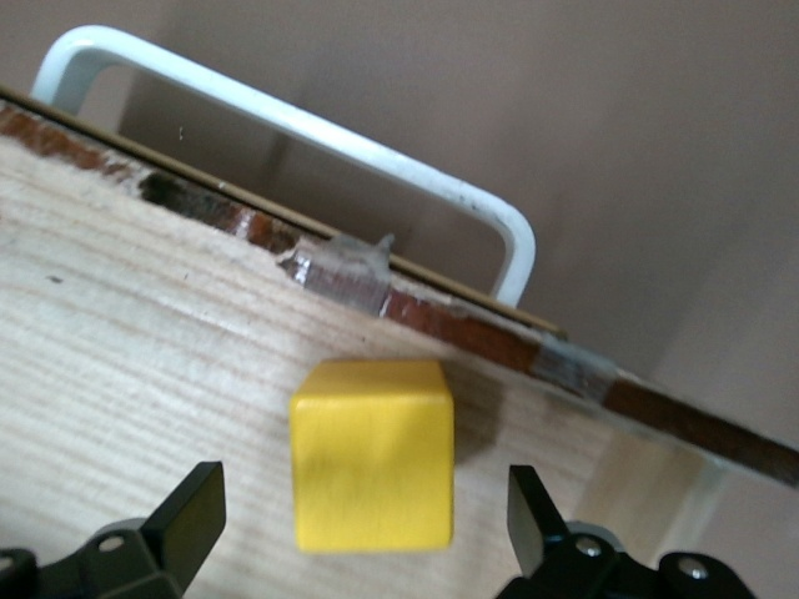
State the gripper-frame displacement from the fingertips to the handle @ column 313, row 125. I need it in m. 0.017m left; 0.115m up; 0.001m back
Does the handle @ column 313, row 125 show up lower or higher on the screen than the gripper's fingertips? higher
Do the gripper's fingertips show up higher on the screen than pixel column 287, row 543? yes
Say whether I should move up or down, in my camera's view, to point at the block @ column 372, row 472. up
